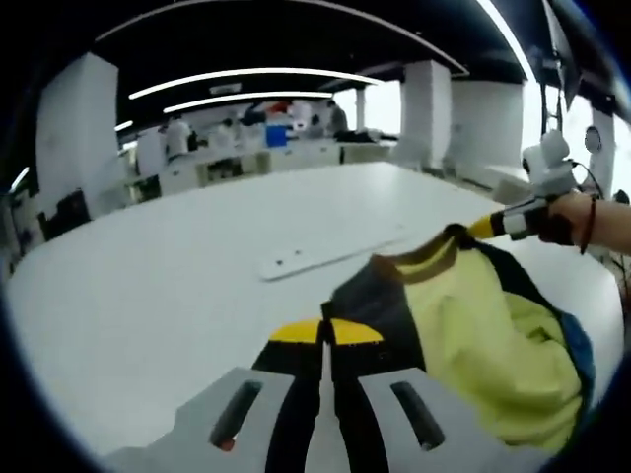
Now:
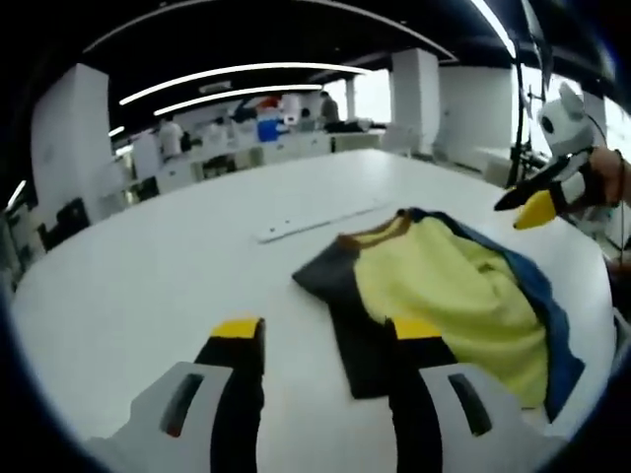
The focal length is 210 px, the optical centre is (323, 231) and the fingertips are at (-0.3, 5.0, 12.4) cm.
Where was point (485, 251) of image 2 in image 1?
[539, 310]
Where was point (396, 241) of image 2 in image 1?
[443, 277]
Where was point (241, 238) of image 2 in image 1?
[246, 267]
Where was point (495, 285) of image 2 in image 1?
[551, 356]
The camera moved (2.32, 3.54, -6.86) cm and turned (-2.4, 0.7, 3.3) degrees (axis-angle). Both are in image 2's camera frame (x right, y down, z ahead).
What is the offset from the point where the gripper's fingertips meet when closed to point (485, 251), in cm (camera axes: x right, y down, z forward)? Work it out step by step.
In image 1: (539, 310)
Lens distortion: too large to triangulate
Depth by eye ≈ 19.1 cm
Right of the camera ≈ 19.1 cm
Down from the camera ≈ 2.4 cm
Offset = (right, down, depth) − fingertips = (19.1, 2.4, 19.1) − (-0.3, 5.0, 12.4) = (19.4, -2.6, 6.7) cm
Is that point where the fingertips would close? no
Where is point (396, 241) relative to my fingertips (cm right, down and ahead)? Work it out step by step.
In image 1: (443, 277)
Lens distortion: too large to triangulate
Depth by eye ≈ 27.4 cm
Right of the camera ≈ 10.0 cm
Down from the camera ≈ 1.4 cm
Offset = (right, down, depth) − fingertips = (10.0, 1.4, 27.4) − (-0.3, 5.0, 12.4) = (10.3, -3.6, 15.0) cm
Is that point where the fingertips would close? no
